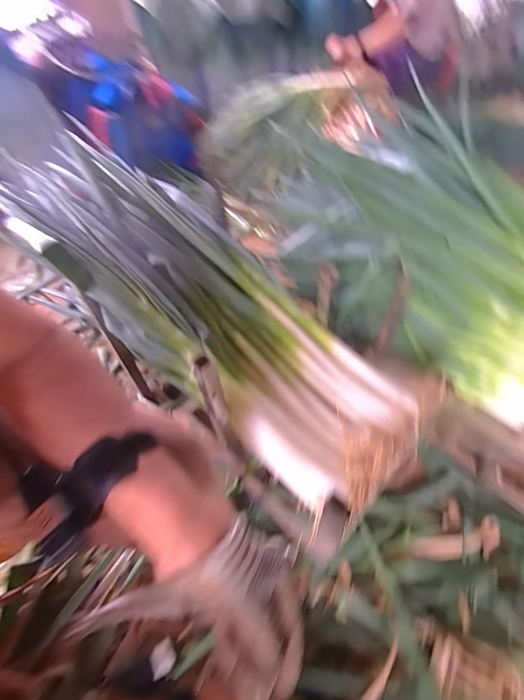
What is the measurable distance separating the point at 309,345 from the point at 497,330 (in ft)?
1.027

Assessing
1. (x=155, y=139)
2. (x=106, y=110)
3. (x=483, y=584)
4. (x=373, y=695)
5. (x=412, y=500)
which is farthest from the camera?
(x=155, y=139)

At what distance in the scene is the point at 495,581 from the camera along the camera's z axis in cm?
52.5

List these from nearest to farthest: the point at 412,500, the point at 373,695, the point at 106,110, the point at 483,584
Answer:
the point at 373,695 < the point at 483,584 < the point at 412,500 < the point at 106,110

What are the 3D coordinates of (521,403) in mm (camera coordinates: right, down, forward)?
(481, 100, 558)

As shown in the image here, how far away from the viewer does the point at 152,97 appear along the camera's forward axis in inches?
57.23

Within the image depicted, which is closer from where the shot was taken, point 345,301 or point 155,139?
point 345,301

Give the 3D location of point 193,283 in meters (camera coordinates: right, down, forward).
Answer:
(-0.117, -0.116, 0.621)

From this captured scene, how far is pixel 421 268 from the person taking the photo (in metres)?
0.526

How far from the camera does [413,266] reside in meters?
0.531

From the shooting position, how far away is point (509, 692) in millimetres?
435

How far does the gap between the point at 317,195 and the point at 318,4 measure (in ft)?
6.451

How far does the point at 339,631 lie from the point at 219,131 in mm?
1812

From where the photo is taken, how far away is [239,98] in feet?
5.351

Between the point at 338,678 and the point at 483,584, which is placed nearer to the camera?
the point at 338,678

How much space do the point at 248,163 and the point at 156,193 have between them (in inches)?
37.55

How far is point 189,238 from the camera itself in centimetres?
69.1

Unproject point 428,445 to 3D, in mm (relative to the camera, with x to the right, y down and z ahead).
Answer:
(401, 231, 745)

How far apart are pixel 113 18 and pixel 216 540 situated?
1994 mm

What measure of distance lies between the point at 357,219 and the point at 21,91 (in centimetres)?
133.7

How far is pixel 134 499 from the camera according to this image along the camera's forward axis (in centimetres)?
25.4

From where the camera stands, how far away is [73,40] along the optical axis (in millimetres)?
1378

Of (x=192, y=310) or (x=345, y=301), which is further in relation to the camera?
(x=345, y=301)
